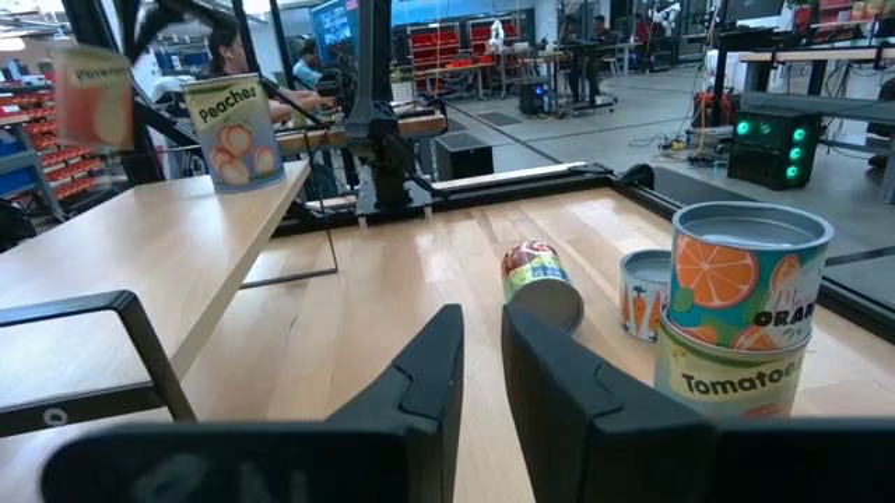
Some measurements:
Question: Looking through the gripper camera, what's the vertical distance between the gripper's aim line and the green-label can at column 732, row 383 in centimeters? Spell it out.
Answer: Down: eight centimetres.

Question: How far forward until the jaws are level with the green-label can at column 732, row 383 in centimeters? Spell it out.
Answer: Eight centimetres.

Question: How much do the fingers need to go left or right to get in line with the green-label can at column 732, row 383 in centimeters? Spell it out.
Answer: Right: twelve centimetres.

